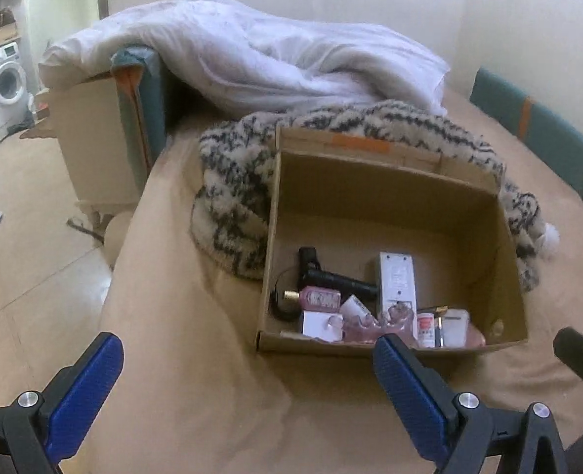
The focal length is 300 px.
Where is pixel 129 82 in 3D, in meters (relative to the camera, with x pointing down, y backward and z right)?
(-0.279, -0.434, -0.277)

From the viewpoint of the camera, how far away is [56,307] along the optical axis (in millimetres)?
740

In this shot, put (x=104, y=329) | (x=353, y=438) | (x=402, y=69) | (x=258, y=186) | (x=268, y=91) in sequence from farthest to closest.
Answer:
(x=402, y=69)
(x=268, y=91)
(x=258, y=186)
(x=104, y=329)
(x=353, y=438)

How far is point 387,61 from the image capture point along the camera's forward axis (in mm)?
681

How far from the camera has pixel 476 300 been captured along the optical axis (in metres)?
0.344

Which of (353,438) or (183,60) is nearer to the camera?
(353,438)

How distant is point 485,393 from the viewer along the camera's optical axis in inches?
10.75

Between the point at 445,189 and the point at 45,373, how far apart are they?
3.282 feet

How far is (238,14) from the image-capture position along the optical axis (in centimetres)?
102.8

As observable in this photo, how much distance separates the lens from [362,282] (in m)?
0.336

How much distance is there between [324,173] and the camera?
12.84 inches

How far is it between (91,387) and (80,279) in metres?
0.995

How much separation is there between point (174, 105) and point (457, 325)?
2.193 ft

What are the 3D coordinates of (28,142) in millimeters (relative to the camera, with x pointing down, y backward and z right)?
(-727, -1526, -1875)

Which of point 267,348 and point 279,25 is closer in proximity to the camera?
point 267,348

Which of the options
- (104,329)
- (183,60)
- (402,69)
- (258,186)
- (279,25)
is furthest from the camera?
(279,25)

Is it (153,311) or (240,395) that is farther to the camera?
(153,311)

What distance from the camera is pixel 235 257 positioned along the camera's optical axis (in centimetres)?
34.8

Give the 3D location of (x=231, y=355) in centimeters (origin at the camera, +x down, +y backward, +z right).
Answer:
(11.7, -28.1, -5.7)

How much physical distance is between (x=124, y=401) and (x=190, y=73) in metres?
0.548

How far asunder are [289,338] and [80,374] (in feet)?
0.557

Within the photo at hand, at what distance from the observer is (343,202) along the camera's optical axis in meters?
0.368

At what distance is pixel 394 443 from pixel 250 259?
0.255 m
